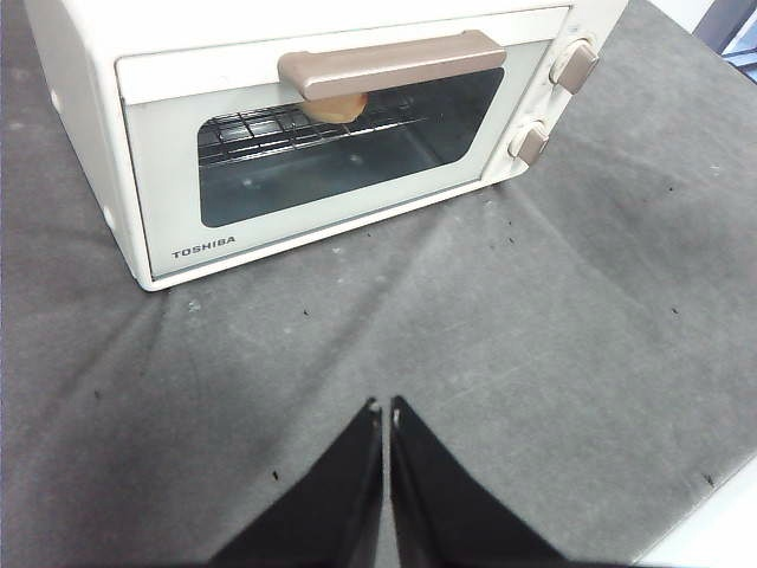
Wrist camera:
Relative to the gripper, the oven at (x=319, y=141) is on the left.
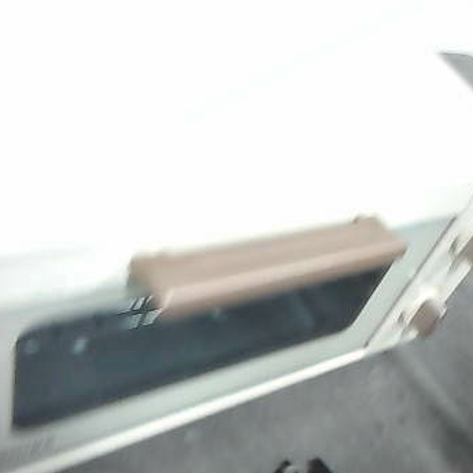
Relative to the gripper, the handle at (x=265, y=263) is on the left.
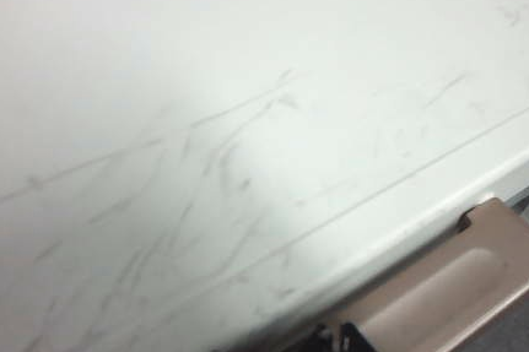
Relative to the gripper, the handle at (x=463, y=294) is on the right.
